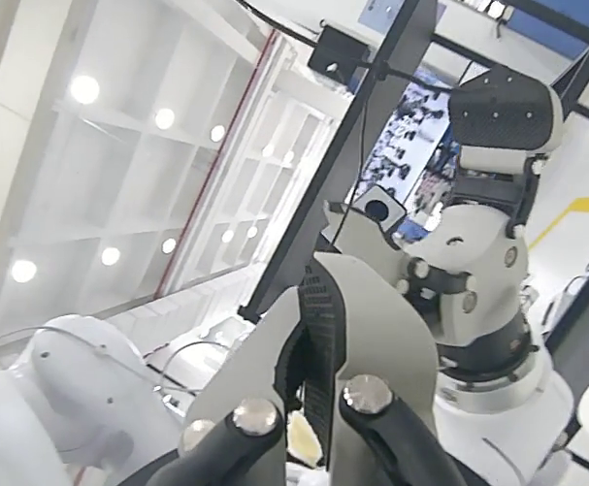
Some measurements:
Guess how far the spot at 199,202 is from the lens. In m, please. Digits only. 4.8
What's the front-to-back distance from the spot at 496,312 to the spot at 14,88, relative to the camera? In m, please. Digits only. 2.4
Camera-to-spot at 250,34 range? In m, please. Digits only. 4.2
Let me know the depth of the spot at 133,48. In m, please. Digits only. 3.4
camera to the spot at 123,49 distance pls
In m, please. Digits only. 3.3
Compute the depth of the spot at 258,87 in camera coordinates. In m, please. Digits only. 4.5
